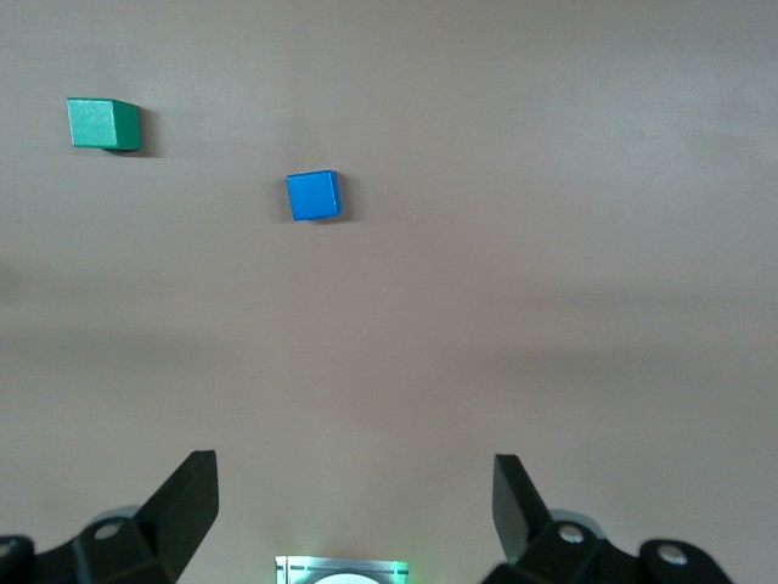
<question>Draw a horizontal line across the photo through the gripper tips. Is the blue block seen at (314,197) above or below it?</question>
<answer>In the photo, the blue block seen at (314,197) is above the gripper tips.</answer>
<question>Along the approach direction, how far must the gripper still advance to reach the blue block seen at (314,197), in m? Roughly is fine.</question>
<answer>That'd be 0.37 m.</answer>
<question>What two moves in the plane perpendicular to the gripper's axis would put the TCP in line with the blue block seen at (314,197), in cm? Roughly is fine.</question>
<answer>Move the gripper 7 cm left and 12 cm up.</answer>
